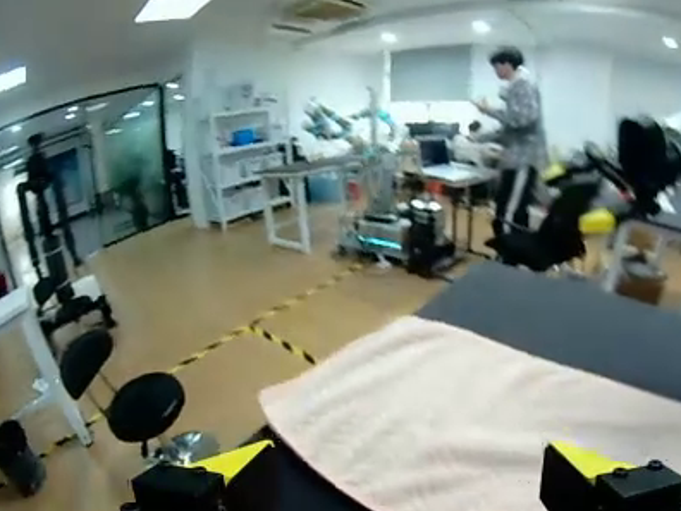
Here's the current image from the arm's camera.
Input: How do the towel at (494, 401) and the spot at pixel (188, 78) compare, which is closer to the camera?
Output: towel at (494, 401)
Input: The towel at (494, 401) to the spot at pixel (188, 78), how far, in m?
Output: 3.93
Input: Give me the depth of the spot at pixel (619, 36). Give it in m.
Output: 2.32
Input: Give the depth of the spot at pixel (263, 255) relative to the camera. Give it in m.
Output: 2.98
Input: Is the spot at pixel (503, 210) out past 0.8 metres from the camera? (yes/no)
Output: Yes.
Input: hey which is further back, the spot at pixel (313, 52) or the spot at pixel (282, 310)
Output: spot at pixel (313, 52)
Input: Compute the depth of the spot at pixel (460, 370) in camera coordinates. Give it in m.
Output: 0.45
